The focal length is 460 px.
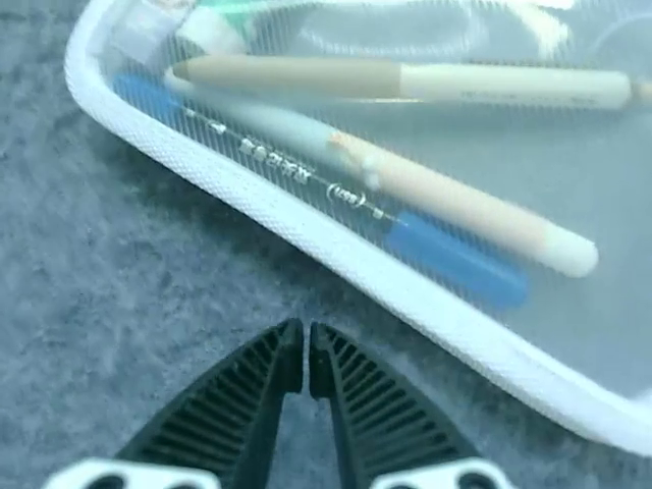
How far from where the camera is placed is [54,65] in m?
0.166

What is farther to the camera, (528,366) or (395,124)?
(395,124)

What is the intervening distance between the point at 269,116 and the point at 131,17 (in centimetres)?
6.3

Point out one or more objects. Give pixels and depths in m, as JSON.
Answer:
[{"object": "pouch", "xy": [307, 229], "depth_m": 0.138}, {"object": "pens", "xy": [439, 199], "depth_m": 0.147}]

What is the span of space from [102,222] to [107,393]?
0.055 meters

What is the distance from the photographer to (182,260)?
0.481 ft

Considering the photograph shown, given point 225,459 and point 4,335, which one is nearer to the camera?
point 225,459

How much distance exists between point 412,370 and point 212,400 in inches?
2.73

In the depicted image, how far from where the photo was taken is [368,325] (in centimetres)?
14.4

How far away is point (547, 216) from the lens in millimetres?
150

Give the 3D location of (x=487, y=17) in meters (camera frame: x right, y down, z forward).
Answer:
(0.053, -0.080, 0.162)

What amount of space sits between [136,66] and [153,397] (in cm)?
11.3

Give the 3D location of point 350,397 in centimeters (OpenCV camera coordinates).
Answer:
(0.3, 3.2, 9.6)

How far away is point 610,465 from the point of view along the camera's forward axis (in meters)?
0.134

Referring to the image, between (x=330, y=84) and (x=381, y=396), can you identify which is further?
(x=330, y=84)

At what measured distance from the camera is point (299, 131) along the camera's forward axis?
15.5cm

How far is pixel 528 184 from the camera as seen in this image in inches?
5.96

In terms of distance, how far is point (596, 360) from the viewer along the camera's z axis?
13.8 cm
